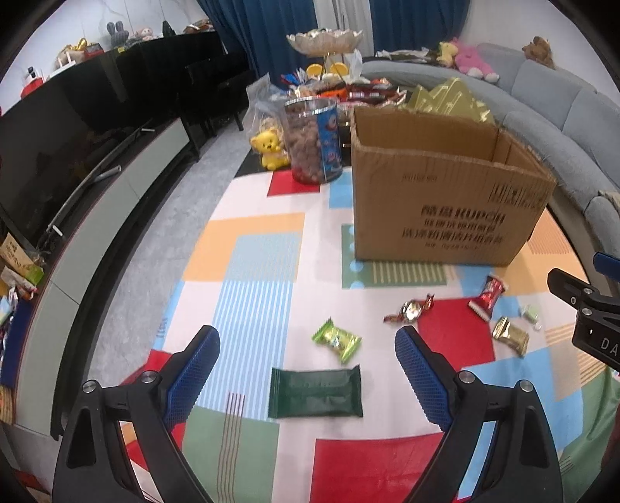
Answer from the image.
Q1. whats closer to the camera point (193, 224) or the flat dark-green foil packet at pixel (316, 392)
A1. The flat dark-green foil packet at pixel (316, 392), it seems.

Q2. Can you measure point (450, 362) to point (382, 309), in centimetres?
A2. It comes to 10.0 cm.

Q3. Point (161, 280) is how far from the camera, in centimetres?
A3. I'd estimate 89.2 cm.

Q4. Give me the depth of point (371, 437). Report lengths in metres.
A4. The camera is 0.176 m from point (371, 437).

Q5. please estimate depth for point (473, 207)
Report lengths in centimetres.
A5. That's 19.1 cm.

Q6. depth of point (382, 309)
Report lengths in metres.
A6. I'd say 0.256 m.

